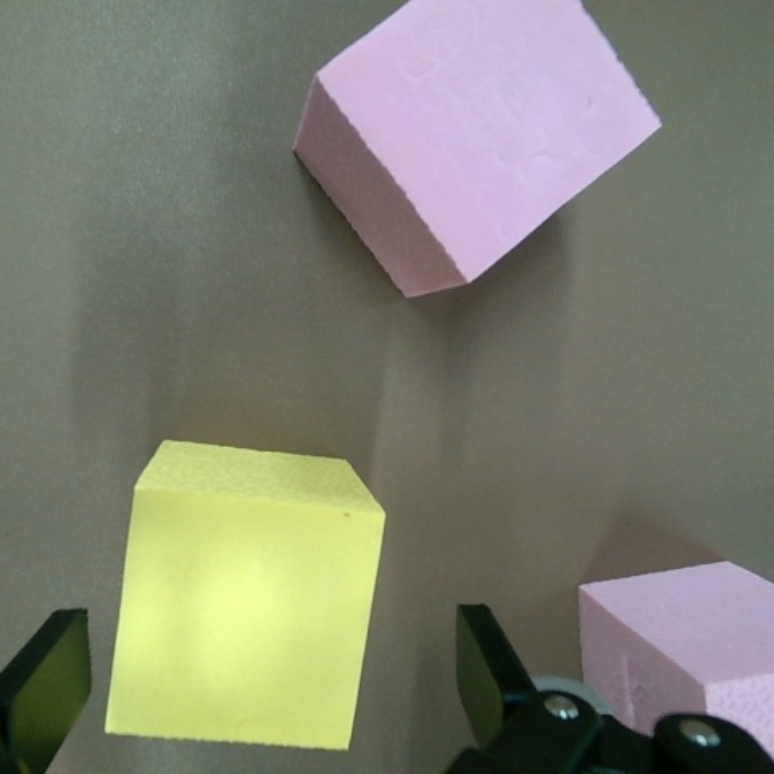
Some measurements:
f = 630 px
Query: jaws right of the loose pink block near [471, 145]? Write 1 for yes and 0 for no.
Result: 0
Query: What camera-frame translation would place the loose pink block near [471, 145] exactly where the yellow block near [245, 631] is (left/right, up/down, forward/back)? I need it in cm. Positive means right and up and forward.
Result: (-5.2, -11.2, -0.3)
